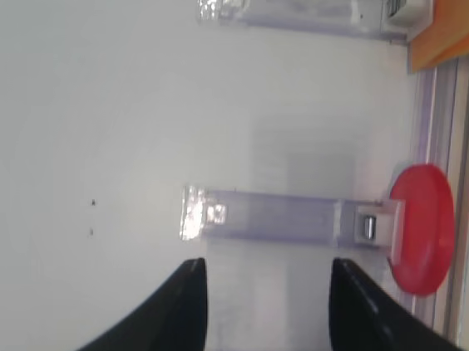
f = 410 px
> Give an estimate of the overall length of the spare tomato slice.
About 7.9 centimetres
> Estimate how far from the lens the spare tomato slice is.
About 23.9 centimetres
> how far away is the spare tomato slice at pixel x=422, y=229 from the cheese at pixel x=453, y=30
About 11.6 centimetres
